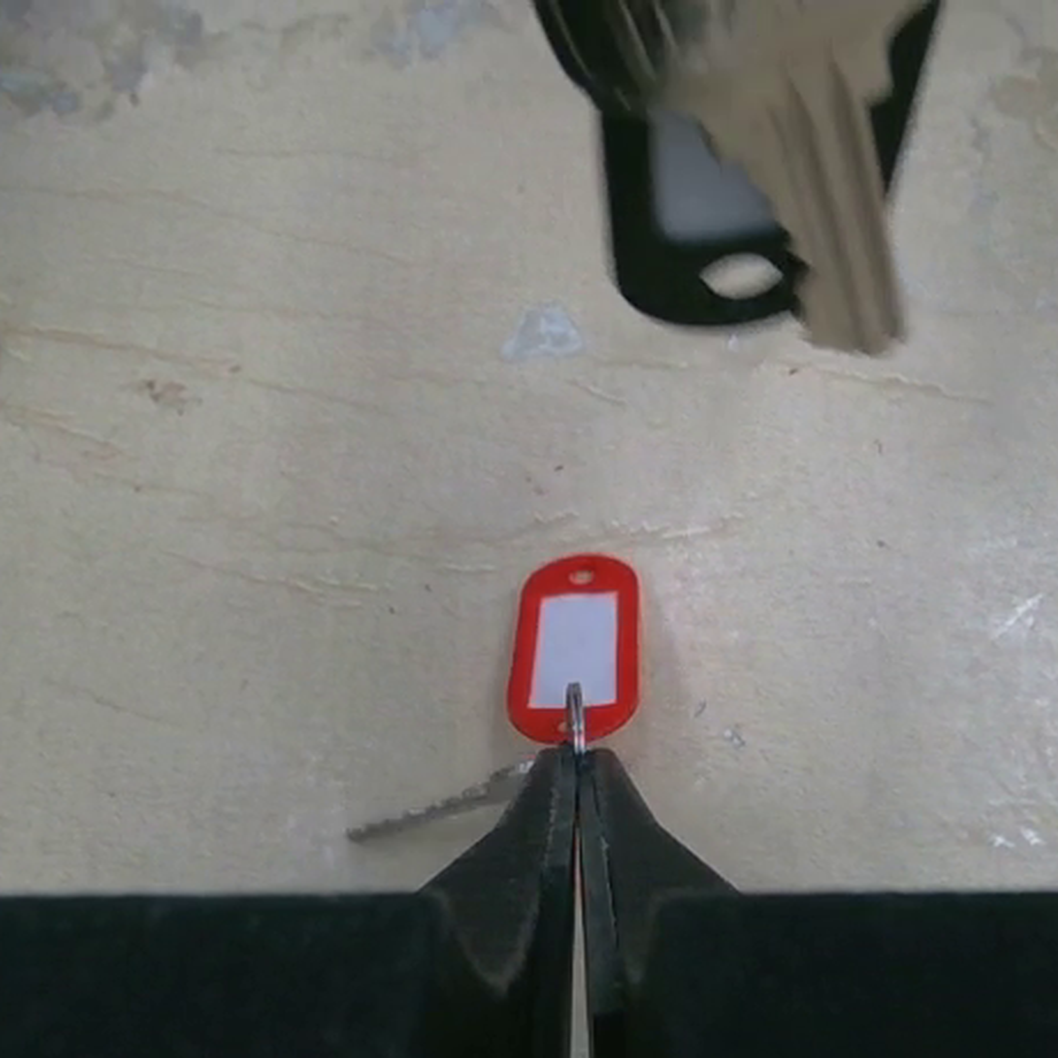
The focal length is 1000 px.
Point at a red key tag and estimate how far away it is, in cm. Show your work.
Pixel: (576, 645)
Endpoints: (516, 649), (638, 649)
Size in pixels = 638 − 516 = 122 px
True size ≈ 2.2 cm
Distance = focal length × true size / size in pixels = 1000 × 2.2 / 122 = 18.0 cm
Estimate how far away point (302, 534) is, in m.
0.206
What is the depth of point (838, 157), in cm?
23.0
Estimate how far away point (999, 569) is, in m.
0.186
